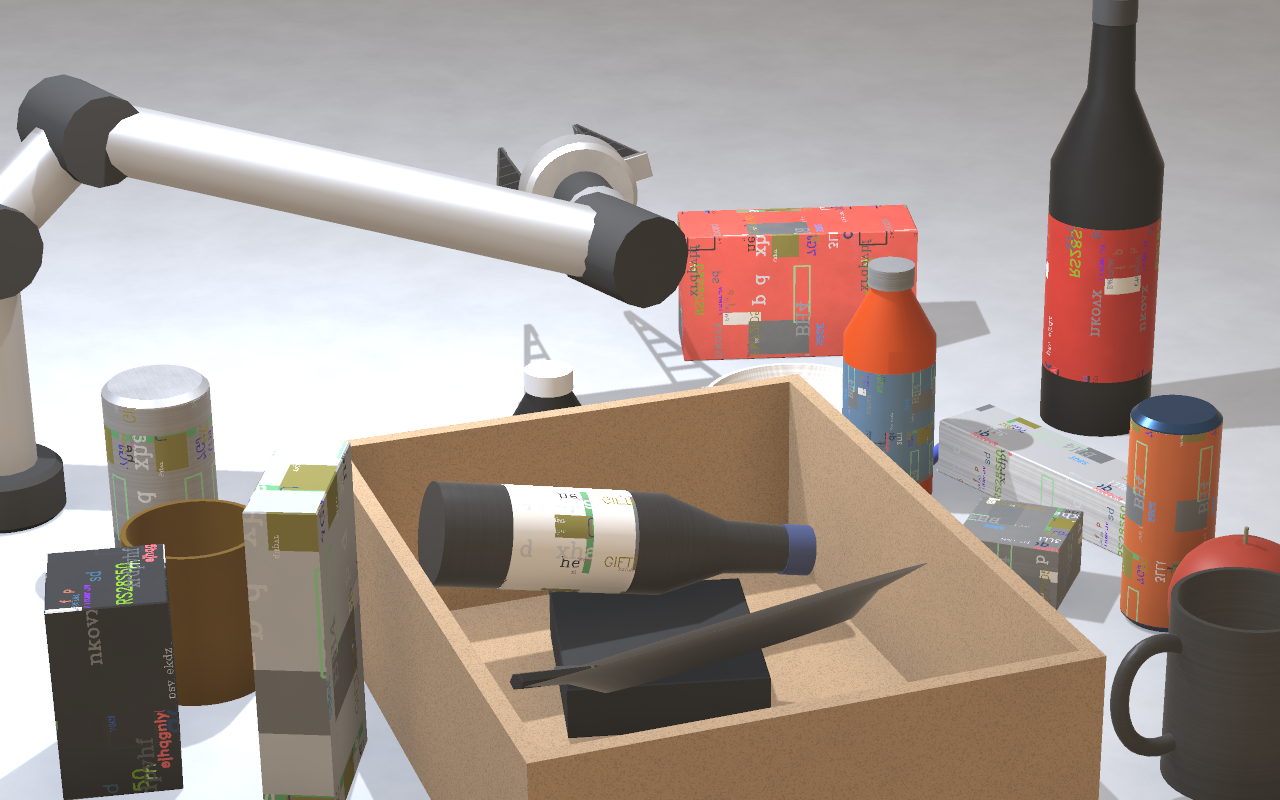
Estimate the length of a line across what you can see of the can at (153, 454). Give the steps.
Actual size ≈ 6.5 cm
Edges: (107, 458), (214, 449)
Size in the image = √((214 - 107)² + (458 - 449)²) = 107 px
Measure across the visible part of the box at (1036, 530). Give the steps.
Actual size ≈ 6.5 cm
Edges: (1002, 499), (1079, 570)
Size in the image = √((1079 - 1002)² + (570 - 499)²) = 105 px
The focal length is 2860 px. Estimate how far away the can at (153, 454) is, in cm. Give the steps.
Depth = focal length × actual size / size in the image = 2860 × 6.5 / 107 = 173.7 cm
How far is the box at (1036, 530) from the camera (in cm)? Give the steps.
Depth = focal length × actual size / size in the image = 2860 × 6.5 / 105 = 177.0 cm
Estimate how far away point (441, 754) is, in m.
1.490
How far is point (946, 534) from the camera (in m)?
1.556
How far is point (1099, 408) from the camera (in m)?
1.962
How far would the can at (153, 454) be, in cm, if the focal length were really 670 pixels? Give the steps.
Depth = focal length × actual size / size in the image = 670 × 6.5 / 107 = 40.7 cm
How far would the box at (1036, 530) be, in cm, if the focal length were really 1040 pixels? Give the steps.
Depth = focal length × actual size / size in the image = 1040 × 6.5 / 105 = 64.4 cm
